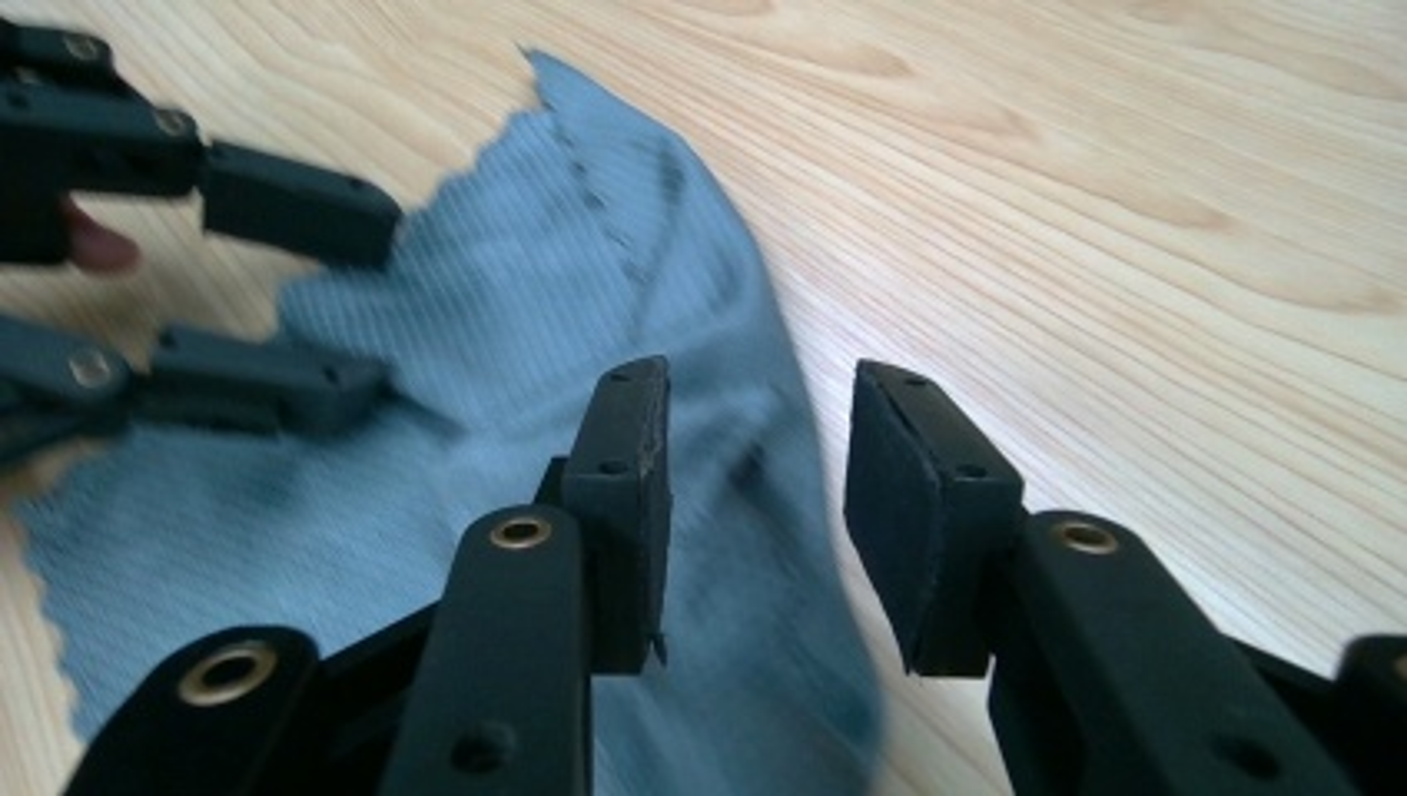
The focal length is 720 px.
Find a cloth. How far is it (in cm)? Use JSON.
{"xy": [579, 266], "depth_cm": 17.5}
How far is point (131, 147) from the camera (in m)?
0.147
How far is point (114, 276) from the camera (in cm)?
18.0
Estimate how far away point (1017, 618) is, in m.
0.067
